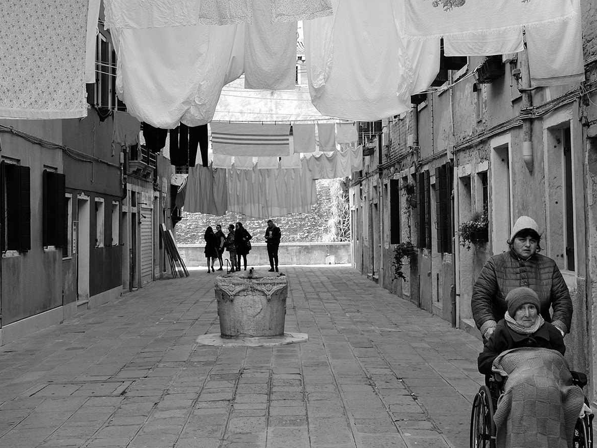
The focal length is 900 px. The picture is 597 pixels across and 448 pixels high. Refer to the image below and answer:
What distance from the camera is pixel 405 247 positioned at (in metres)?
19.7

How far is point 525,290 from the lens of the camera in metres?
5.46

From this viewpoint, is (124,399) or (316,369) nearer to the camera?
(124,399)

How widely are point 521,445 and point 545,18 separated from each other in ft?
11.0

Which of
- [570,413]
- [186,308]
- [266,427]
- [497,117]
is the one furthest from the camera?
[186,308]

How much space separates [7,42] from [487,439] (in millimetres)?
4744

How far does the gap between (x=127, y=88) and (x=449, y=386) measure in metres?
4.41

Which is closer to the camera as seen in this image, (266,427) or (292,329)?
(266,427)

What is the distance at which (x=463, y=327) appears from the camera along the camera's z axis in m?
14.3

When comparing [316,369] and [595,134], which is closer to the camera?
[595,134]

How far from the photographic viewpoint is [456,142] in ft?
49.6

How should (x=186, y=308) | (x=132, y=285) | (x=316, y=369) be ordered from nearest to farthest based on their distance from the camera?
(x=316, y=369)
(x=186, y=308)
(x=132, y=285)

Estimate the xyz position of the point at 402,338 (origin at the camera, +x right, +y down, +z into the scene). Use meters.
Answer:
(1.53, 1.69, 13.40)

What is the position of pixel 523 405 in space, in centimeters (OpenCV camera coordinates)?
(123, 99, 500)

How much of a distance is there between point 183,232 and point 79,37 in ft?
145

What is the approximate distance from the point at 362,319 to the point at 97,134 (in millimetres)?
7634

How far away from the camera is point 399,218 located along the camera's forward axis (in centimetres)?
2167

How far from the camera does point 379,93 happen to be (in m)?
8.70

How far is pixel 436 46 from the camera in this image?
8.99 metres

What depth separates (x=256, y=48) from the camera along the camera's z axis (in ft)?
27.7

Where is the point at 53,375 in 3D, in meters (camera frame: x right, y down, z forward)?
(-2.81, 1.74, 10.19)

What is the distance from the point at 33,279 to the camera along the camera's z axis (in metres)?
14.5

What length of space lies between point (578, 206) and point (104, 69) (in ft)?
42.1
